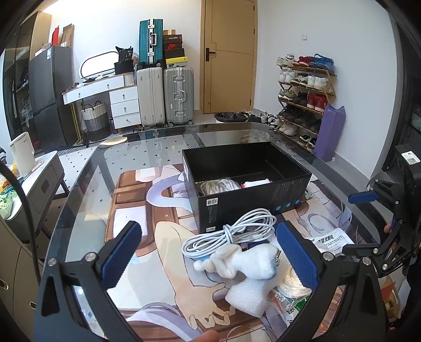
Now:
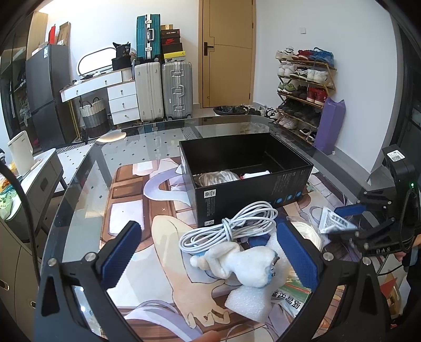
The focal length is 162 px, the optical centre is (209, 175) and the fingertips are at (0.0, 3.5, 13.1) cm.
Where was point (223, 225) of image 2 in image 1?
[224, 231]
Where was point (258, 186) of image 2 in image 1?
[258, 194]
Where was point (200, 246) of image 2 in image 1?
[202, 251]
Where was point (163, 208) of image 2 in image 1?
[165, 214]
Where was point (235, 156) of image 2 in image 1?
[236, 164]
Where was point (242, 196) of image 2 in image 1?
[243, 203]
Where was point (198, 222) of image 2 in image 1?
[199, 228]
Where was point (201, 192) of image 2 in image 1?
[204, 200]
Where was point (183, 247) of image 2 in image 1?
[185, 252]
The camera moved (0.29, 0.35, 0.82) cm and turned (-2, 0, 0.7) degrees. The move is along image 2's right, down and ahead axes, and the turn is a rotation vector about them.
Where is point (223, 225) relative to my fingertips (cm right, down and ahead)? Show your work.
Same point in image 1: (224, 231)
Lens distortion: small
With the camera's turn undone = (224, 231) rotated by (2, 0, -0.7) degrees = (224, 225)
Disparity in x = 224 - 223 = 1 px, too small to triangulate
Depth ≈ 17.5 cm
Right of the camera ≈ 1.6 cm
Down from the camera ≈ 5.6 cm
Offset = (right, down, depth) - fingertips = (1.6, 5.6, 17.5) - (0.0, 3.5, 13.1) = (1.6, 2.1, 4.4) cm
Between the fingers? no
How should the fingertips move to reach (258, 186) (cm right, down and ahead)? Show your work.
Same point in image 1: (258, 194)
Lens distortion: small
With the camera's turn undone = (258, 194) rotated by (2, 0, -0.7) degrees = (258, 188)
Disparity in y = 188 - 186 = 2 px, too small to triangulate
Depth ≈ 18.8 cm
Right of the camera ≈ 5.8 cm
Down from the camera ≈ 1.4 cm
Offset = (right, down, depth) - fingertips = (5.8, 1.4, 18.8) - (0.0, 3.5, 13.1) = (5.8, -2.1, 5.7) cm
Between the fingers? no
